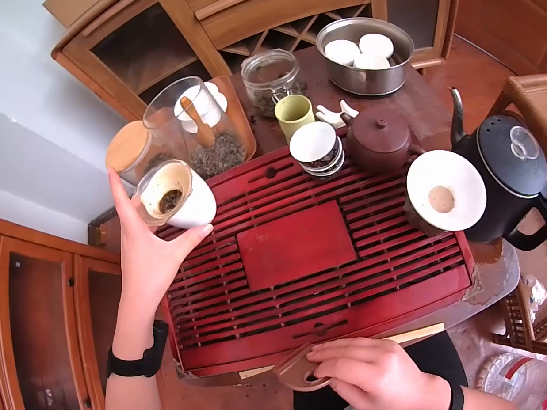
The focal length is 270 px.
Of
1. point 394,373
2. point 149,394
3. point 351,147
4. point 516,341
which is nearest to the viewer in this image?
point 394,373

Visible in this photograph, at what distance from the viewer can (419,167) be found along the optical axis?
0.234 metres

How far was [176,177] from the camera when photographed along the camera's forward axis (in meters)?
0.319

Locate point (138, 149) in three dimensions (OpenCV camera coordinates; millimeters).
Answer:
(-211, -94, 387)

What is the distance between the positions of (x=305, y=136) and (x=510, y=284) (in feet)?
1.212

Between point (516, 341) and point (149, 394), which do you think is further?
point (516, 341)

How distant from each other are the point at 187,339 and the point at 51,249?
810mm

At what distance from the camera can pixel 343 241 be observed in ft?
1.062

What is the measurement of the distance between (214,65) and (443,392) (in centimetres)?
102.5

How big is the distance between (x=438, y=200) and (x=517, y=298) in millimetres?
716

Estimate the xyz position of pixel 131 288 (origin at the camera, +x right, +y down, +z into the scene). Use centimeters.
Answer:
(-15.0, 8.4, 24.8)

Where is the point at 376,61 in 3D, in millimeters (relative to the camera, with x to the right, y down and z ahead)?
(174, -253, 397)

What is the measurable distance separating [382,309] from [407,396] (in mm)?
110

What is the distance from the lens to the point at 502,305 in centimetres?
62.9

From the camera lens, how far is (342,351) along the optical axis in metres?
0.231

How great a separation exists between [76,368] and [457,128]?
1.192 metres

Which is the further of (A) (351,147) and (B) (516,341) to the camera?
(B) (516,341)

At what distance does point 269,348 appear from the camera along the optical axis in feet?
0.990

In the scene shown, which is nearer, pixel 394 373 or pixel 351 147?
pixel 394 373

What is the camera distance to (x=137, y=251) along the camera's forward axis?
25.6 centimetres

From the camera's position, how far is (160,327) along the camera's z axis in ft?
0.996

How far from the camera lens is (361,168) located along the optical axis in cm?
33.9

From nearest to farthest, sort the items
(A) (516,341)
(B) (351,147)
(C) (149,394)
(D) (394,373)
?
(D) (394,373) < (C) (149,394) < (B) (351,147) < (A) (516,341)
